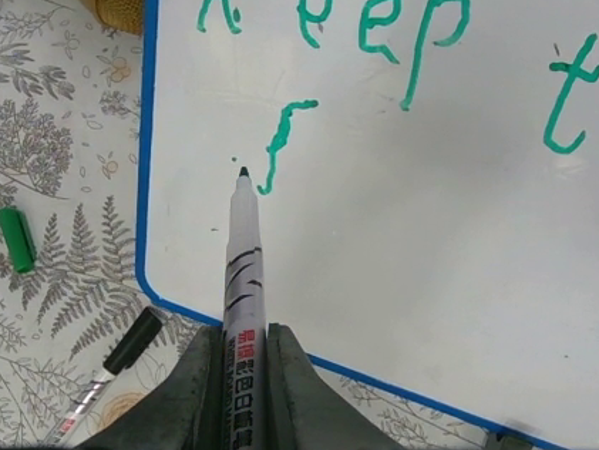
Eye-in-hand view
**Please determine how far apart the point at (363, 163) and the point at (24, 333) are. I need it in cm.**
23.1 centimetres.

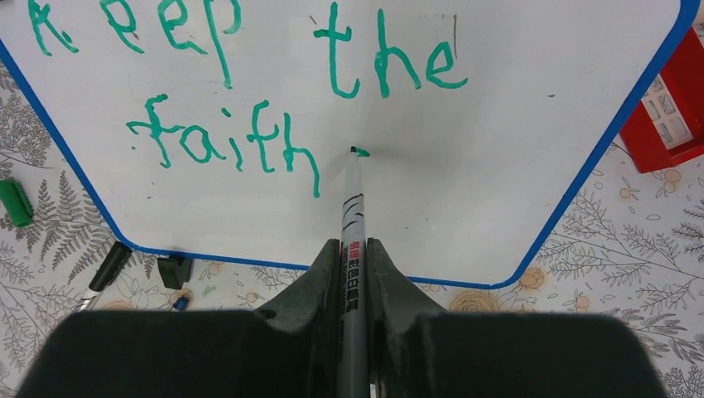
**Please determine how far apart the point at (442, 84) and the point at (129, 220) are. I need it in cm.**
22.9 centimetres.

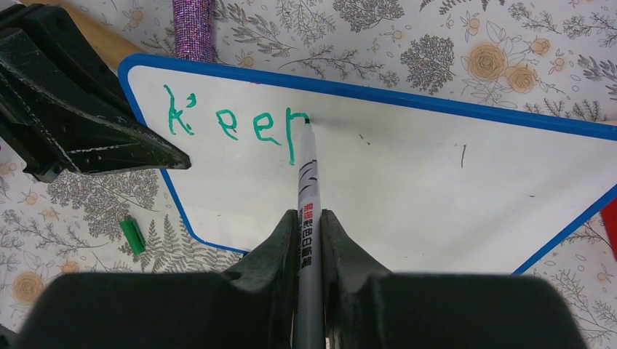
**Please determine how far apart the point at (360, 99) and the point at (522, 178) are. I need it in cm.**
10.8 centimetres.

